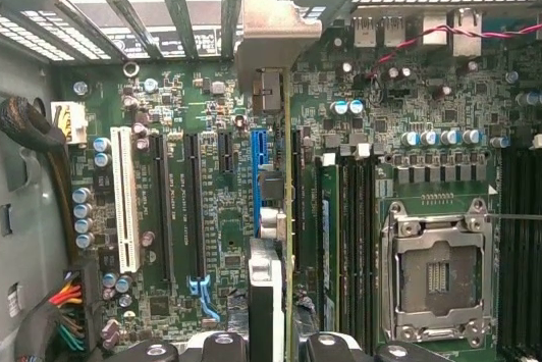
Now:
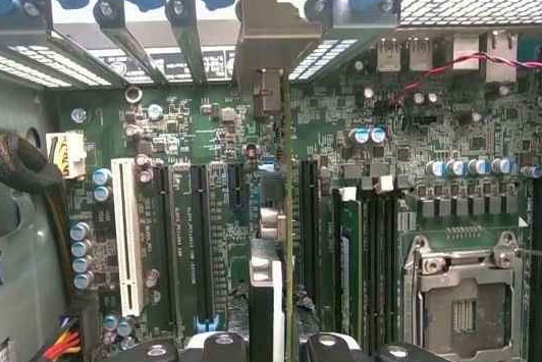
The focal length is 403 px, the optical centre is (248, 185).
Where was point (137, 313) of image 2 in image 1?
[133, 270]
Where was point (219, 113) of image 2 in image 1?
[210, 87]
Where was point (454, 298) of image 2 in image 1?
[429, 260]
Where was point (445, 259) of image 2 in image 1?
[420, 223]
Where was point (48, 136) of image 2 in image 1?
[53, 104]
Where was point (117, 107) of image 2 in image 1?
[116, 81]
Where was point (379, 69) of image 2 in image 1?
[356, 45]
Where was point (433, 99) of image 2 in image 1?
[406, 73]
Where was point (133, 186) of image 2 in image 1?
[131, 152]
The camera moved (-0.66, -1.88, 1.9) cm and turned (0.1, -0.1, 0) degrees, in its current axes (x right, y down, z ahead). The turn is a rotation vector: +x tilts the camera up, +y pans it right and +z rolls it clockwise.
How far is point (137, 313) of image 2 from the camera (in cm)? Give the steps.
In image 1: (133, 270)
Lens distortion: small
With the camera's turn undone = (133, 270) rotated by (-0.1, 0.1, 0) degrees = (134, 271)
Disparity in y = 271 − 313 = -42 px
Pixels from centre = 271 − 185 = 86 px
Depth = (focal length × move down − pixels from centre × move ahead) ÷ disparity = (403 × (-1.88) − 86 × 1.9) ÷ (-42) = (-757.64 − 163.4) ÷ (-42) = -921.04 ÷ (-42) = 21.9 cm
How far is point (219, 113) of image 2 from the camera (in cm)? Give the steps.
In image 1: (210, 87)
Lens distortion: small
With the camera's turn undone = (210, 87) rotated by (-0.1, 0.1, 0) degrees = (211, 88)
Disparity in y = 88 − 113 = -25 px
Pixels from centre = 88 − 185 = -97 px
Depth = (focal length × move down − pixels from centre × move ahead) ÷ disparity = (403 × (-1.88) − (-97) × 1.9) ÷ (-25) = (-757.64 − (-184.3)) ÷ (-25) = -573.34 ÷ (-25) = 22.9 cm
